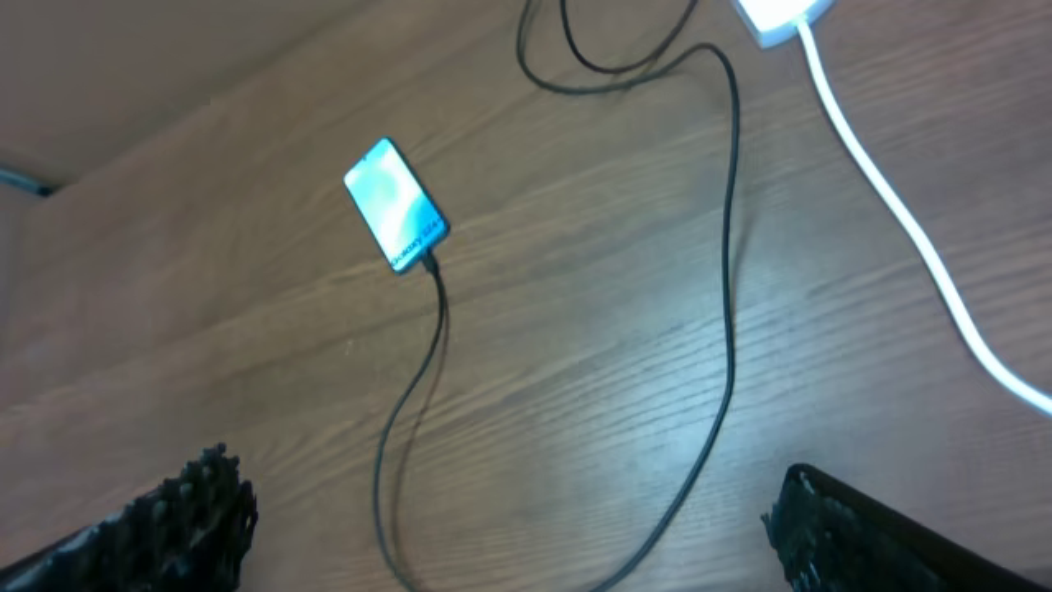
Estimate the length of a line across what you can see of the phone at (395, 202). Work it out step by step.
Actual size ≈ 7.4 cm
Edges: (367, 222), (422, 185)
Size in the image = sqrt((422 - 367)^2 + (222 - 185)^2) = 66 px
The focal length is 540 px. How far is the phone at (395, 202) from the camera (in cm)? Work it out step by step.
Distance = focal length * actual size / size in the image = 540 * 7.4 / 66 = 60.5 cm
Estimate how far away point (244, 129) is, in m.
0.740
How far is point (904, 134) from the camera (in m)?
0.381
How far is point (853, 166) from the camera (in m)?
0.392
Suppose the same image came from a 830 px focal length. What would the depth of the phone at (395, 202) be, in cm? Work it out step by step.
Distance = focal length * actual size / size in the image = 830 * 7.4 / 66 = 93.1 cm
